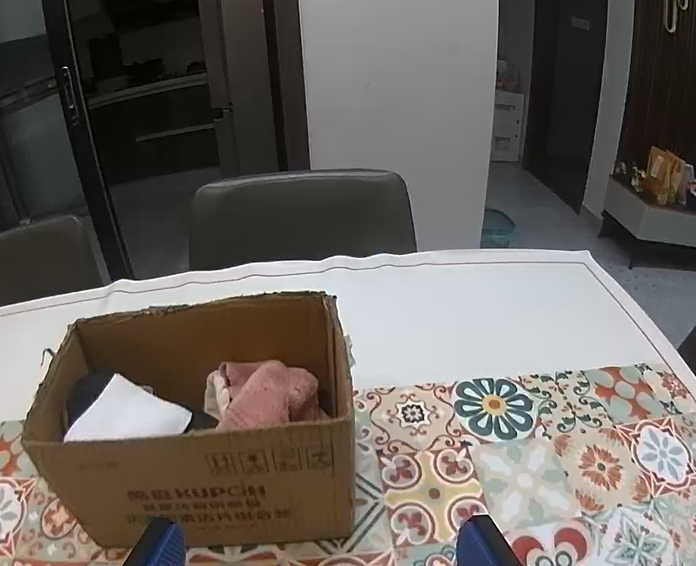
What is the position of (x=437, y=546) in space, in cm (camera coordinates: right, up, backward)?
(7.9, -21.5, -34.8)

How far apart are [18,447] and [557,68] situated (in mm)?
3808

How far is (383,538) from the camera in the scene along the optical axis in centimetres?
35.5

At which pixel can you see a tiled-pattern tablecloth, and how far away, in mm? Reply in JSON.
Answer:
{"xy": [529, 476], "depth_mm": 407}

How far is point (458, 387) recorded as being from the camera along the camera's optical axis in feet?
1.681

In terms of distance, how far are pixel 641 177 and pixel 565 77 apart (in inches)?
48.80

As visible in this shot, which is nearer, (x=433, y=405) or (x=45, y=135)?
(x=433, y=405)

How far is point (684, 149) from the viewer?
2.289 m

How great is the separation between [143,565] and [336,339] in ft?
0.891

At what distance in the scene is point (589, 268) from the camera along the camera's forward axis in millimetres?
757

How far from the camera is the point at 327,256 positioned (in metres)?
0.798

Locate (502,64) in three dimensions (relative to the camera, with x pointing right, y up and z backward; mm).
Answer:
(1248, 1856, -3487)

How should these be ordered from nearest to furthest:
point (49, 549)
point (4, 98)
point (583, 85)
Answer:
point (49, 549), point (4, 98), point (583, 85)

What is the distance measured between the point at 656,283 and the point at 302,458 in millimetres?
2534

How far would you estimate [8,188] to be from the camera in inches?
57.99

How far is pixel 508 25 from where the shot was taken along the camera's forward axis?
10.975 ft

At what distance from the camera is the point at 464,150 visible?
5.031 ft

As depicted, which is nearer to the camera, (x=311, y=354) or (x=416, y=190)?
(x=311, y=354)
